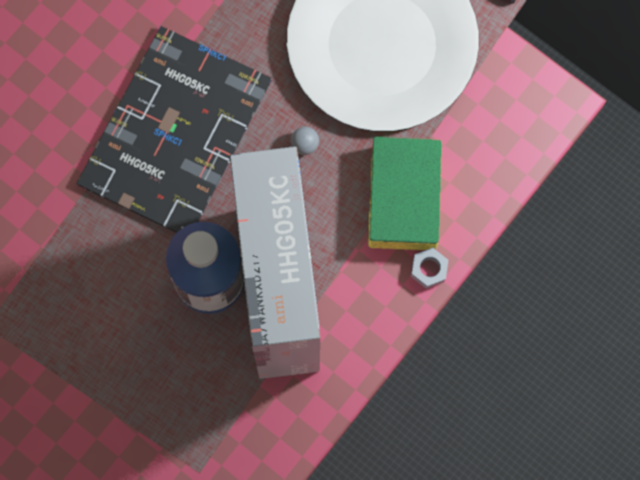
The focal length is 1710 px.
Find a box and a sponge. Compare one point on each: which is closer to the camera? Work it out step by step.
Box: pixel (276, 262), depth: about 144.6 cm
Sponge: pixel (405, 193), depth: about 163.0 cm
Comparison: 144.6 < 163.0
Closer: box
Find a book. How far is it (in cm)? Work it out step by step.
Position in the image: (174, 131)
Edge pixels: (132, 211), (215, 51)
Size in pixels = sqrt((215 - 132)^2 + (211 - 51)^2) = 180 px
Real size: about 18.0 cm
Distance = focal length * real size / size in pixels = 1710 * 18.0 / 180 = 171.0 cm
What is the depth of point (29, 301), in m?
1.644
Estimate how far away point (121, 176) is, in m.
1.661
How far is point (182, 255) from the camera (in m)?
1.529
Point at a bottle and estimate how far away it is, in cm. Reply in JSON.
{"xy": [205, 267], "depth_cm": 152.3}
